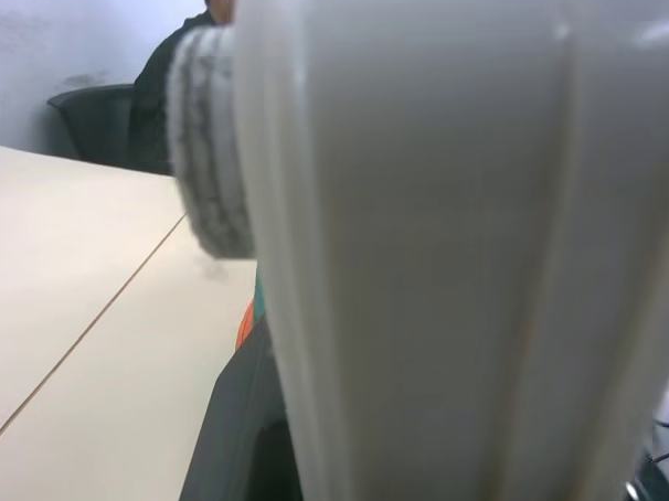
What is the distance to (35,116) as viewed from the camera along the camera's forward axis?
0.764 meters

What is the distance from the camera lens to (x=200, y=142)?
0.049 m

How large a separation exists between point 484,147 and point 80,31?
991 millimetres

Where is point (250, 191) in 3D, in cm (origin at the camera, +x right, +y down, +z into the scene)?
(-1.0, -0.7, 4.9)

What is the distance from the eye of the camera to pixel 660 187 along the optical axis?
0.146ft

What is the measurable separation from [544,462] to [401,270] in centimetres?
3.3

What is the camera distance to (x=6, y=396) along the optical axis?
1.003ft

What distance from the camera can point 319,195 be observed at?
4.7cm

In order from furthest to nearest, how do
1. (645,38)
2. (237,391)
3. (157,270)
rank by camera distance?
(157,270), (237,391), (645,38)

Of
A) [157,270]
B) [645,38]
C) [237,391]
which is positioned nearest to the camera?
[645,38]

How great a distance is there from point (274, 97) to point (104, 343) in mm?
383

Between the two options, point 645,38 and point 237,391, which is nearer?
point 645,38

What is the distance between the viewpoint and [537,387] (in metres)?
0.053

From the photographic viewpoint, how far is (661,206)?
4.5cm

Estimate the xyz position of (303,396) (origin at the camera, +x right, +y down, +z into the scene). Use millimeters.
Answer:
(-4, 18, 54)

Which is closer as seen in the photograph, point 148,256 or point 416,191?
point 416,191

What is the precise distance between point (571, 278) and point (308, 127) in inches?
1.33

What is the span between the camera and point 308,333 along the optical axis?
0.052m

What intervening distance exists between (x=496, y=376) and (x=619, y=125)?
3.1cm

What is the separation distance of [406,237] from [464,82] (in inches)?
0.67

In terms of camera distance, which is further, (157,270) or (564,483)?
(157,270)

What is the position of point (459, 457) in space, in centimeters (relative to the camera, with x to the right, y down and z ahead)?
(1.6, 2.7, 5.6)

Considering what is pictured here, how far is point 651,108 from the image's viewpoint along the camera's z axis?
42 millimetres
